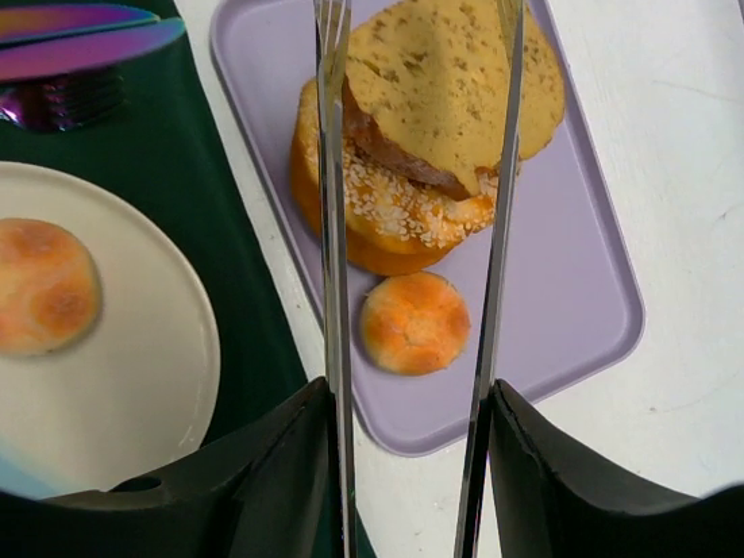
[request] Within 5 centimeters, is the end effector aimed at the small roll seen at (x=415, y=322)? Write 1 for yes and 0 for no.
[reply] 0
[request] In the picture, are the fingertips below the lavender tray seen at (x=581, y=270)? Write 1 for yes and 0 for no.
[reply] 1.
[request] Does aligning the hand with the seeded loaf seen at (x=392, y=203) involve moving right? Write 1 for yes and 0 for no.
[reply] 0
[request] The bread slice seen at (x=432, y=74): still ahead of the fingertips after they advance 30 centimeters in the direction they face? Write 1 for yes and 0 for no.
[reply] 0
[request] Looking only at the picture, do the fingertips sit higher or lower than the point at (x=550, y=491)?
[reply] The fingertips are higher in the picture.
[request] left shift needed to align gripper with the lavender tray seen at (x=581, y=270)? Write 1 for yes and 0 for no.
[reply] 0
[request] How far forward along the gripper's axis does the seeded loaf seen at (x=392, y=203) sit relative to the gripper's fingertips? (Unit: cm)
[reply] Around 12.1 centimeters to go.
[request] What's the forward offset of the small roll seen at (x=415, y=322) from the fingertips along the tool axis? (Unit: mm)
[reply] 123 millimeters ahead.
